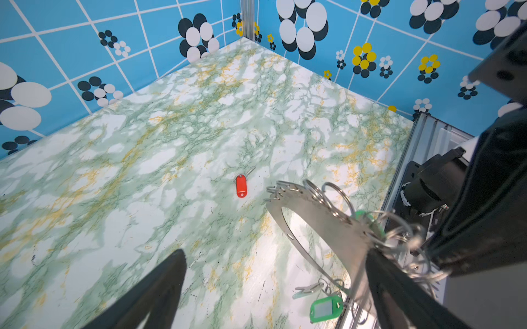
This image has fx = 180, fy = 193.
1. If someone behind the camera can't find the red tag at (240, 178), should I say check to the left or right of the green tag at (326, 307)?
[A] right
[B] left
[B]
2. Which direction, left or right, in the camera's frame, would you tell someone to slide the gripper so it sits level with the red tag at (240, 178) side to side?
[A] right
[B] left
[B]
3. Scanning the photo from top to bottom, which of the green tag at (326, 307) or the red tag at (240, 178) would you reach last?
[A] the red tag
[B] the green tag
[B]
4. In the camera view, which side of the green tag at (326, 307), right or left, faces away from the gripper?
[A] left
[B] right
[B]
